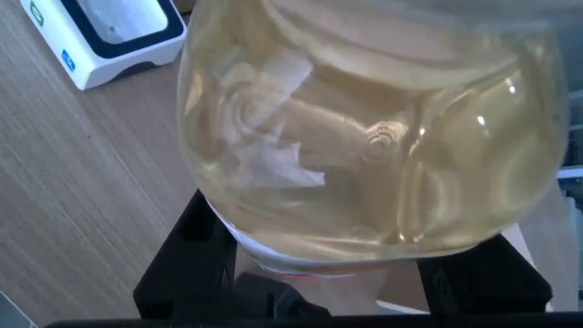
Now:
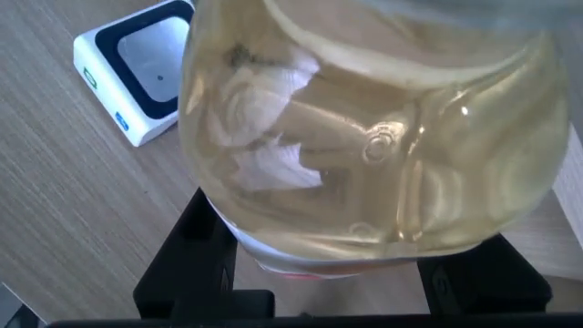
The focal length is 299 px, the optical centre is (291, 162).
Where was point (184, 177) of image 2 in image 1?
[130, 129]
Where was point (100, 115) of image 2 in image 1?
[45, 55]
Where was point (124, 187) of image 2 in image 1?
[65, 128]
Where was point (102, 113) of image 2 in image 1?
[47, 53]
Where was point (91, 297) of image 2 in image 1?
[18, 233]
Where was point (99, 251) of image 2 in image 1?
[32, 188]
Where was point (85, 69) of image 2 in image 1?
[32, 4]
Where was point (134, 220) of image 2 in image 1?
[73, 162]
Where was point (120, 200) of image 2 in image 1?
[60, 141]
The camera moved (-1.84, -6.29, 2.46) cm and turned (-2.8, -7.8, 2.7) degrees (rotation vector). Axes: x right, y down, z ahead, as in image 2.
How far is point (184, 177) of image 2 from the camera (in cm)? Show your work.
Match in image 1: (130, 129)
Lens distortion: small
Without the rotation = (130, 129) rotated by (2.8, 7.8, -2.7) degrees = (177, 123)
Disparity in y = 123 - 177 = -54 px
Pixels from centre = 123 - 162 = -39 px
Depth = (focal length * move down - pixels from centre * move ahead) / disparity = (299 * (-6.29) - (-39) * 2.46) / (-54) = (-1880.71 - (-95.94)) / (-54) = -1784.77 / (-54) = 33.1 cm
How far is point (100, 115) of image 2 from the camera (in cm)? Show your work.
Match in image 1: (45, 55)
Lens distortion: small
Without the rotation = (45, 55) rotated by (2.8, 7.8, -2.7) degrees = (99, 59)
Disparity in y = 59 - 115 = -56 px
Pixels from centre = 59 - 162 = -103 px
Depth = (focal length * move down - pixels from centre * move ahead) / disparity = (299 * (-6.29) - (-103) * 2.46) / (-56) = (-1880.71 - (-253.38)) / (-56) = -1627.33 / (-56) = 29.1 cm
